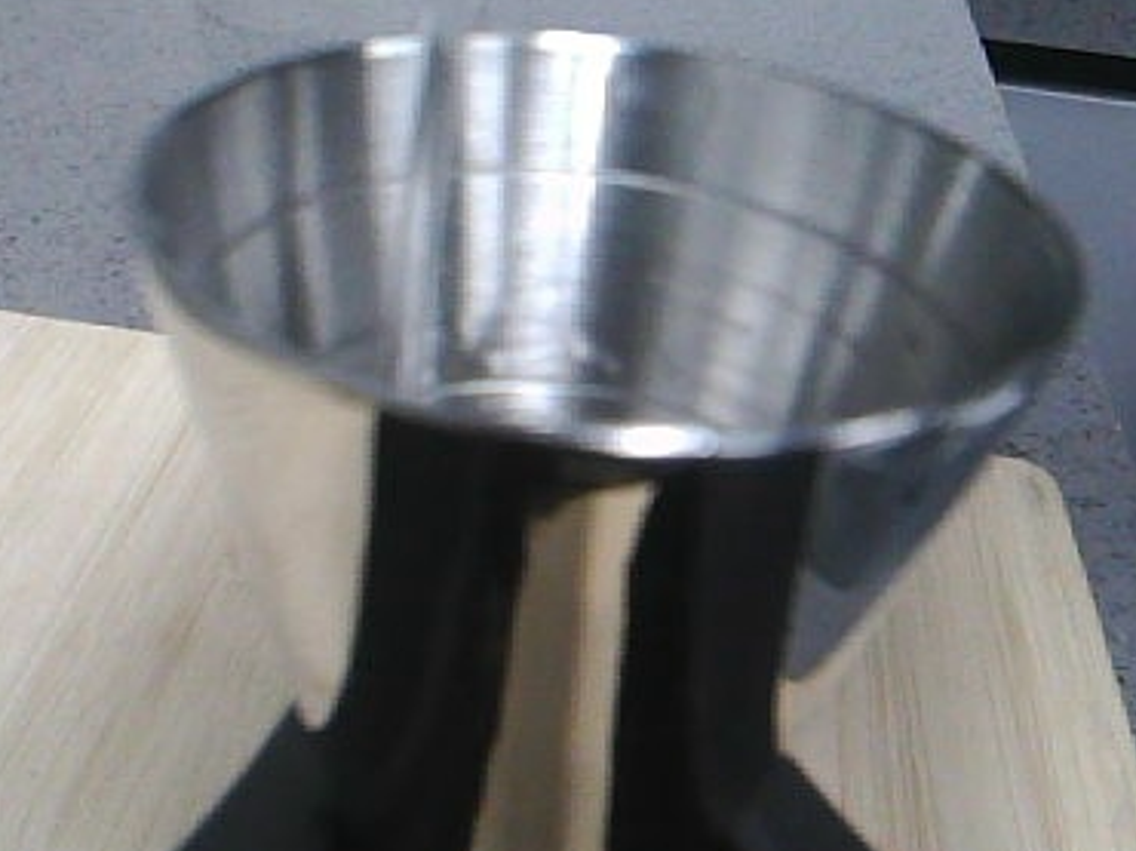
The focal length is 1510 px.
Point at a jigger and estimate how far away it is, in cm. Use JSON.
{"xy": [578, 545], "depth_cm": 6.4}
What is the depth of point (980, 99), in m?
0.563
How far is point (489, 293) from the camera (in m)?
0.099
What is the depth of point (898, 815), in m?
0.240
